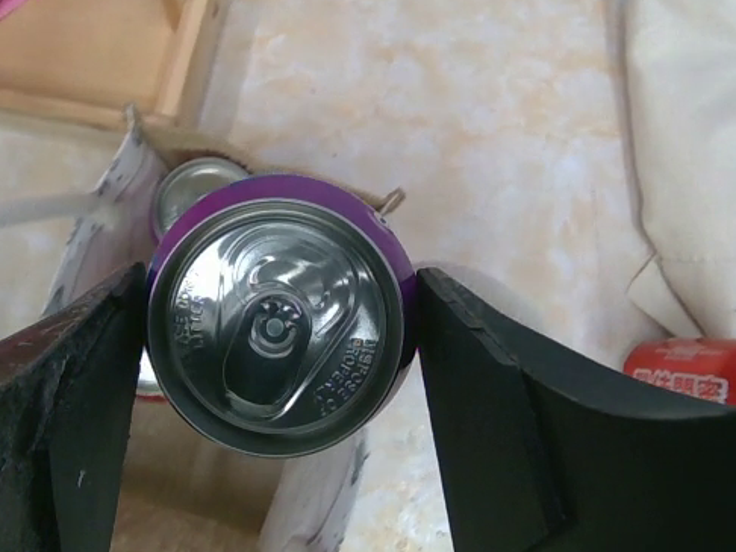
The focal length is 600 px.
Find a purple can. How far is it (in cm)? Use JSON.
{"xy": [280, 305], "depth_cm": 12.5}
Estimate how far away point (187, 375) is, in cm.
12.7
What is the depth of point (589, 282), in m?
0.419
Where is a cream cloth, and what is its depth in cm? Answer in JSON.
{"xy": [707, 11], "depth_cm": 41.6}
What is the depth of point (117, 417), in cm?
11.4
